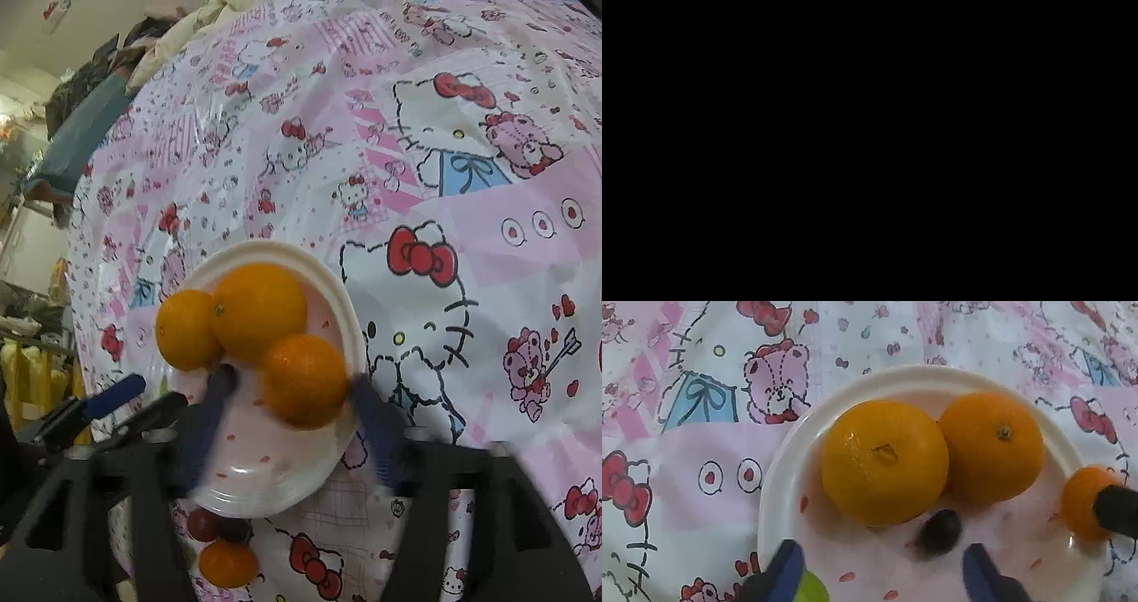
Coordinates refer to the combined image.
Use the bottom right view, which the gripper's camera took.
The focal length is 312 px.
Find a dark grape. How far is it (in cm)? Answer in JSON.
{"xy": [941, 531], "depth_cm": 16.3}
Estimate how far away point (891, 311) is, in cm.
20.6
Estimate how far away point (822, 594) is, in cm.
14.3
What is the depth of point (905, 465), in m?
0.13
